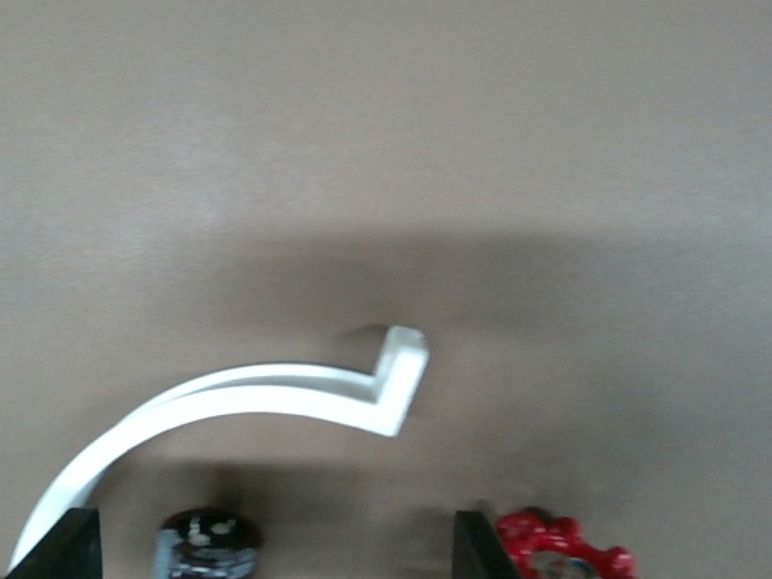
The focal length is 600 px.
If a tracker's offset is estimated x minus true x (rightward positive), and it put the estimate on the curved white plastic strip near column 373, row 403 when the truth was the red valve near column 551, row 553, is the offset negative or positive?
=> Negative.
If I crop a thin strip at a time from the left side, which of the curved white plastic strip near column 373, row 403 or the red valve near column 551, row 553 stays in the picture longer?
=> The red valve.
